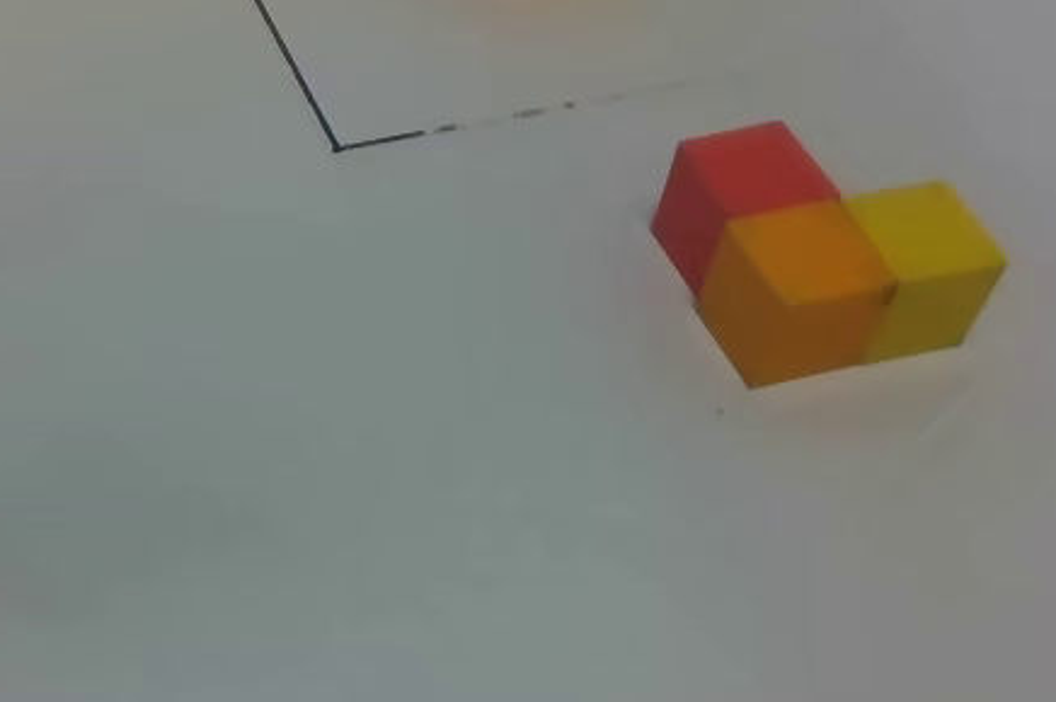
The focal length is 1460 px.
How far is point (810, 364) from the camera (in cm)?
46.9
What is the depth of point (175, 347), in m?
0.474
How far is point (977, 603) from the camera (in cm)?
42.3
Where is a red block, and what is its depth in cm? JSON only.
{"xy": [752, 170], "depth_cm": 47.8}
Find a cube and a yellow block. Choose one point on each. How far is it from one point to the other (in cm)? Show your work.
Cube: at (795, 294), depth ~ 44.3 cm
Yellow block: at (945, 262), depth ~ 45.0 cm
Offset in the image plane ~ 4.9 cm
Depth offset = 45.0 - 44.3 = 0.7 cm
Straight-line distance = sqrt(offset in the image plane**2 + depth offset**2) = sqrt(4.9**2 + 0.7**2) = 4.9 cm
